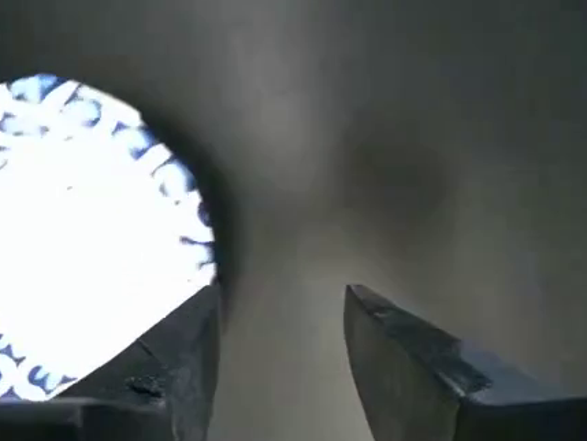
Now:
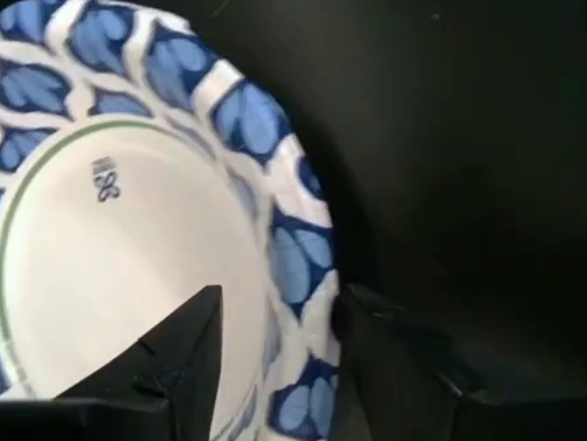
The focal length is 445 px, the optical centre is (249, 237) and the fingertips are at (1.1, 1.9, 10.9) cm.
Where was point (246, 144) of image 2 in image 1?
[168, 194]
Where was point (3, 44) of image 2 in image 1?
[10, 102]
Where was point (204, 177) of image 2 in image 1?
[140, 193]
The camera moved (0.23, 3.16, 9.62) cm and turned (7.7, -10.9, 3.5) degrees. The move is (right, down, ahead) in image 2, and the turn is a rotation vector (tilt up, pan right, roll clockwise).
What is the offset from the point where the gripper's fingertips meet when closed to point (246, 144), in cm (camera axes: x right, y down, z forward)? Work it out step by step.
In image 1: (168, 194)
Lens distortion: small
With the camera's turn undone = (168, 194) rotated by (-7.7, 10.9, -3.5) degrees = (253, 257)
Parallax in y = 257 - 144 = 113 px
Pixels from centre = 257 - 237 = 20 px
Depth = (focal length * move down - pixels from centre * move ahead) / parallax = (445 * 3.16 - 20 * 9.62) / 113 = (1406.2 - 192.4) / 113 = 1213.8 / 113 = 10.7 cm
Right of the camera = (x - centre x) * depth / focal length = (246 - 249) * 10.7 / 445 = -0.1 cm
Down from the camera = (y - centre y) * depth / focal length = (144 - 237) * 10.7 / 445 = -2.2 cm
From the fingertips = (right, down, depth) - fingertips = (-0.1, -2.2, 10.7) - (1.1, 1.9, 10.9) = (-1.2, -4.1, -0.2) cm
Would the fingertips close on that exact spot? no
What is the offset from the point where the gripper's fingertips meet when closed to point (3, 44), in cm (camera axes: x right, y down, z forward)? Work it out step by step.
In image 1: (10, 102)
Lens distortion: small
With the camera's turn undone = (10, 102) rotated by (-7.7, 10.9, -3.5) degrees = (110, 184)
Parallax in y = 184 - 44 = 140 px
Pixels from centre = 184 - 237 = -53 px
Depth = (focal length * move down - pixels from centre * move ahead) / parallax = (445 * 3.16 - (-53) * 9.62) / 140 = (1406.2 - (-509.86)) / 140 = 1916.06 / 140 = 13.7 cm
Right of the camera = (x - centre x) * depth / focal length = (3 - 249) * 13.7 / 445 = -7.6 cm
Down from the camera = (y - centre y) * depth / focal length = (44 - 237) * 13.7 / 445 = -5.9 cm
From the fingertips = (right, down, depth) - fingertips = (-7.6, -5.9, 13.7) - (1.1, 1.9, 10.9) = (-8.7, -7.8, 2.8) cm
Would the fingertips close on that exact spot? no
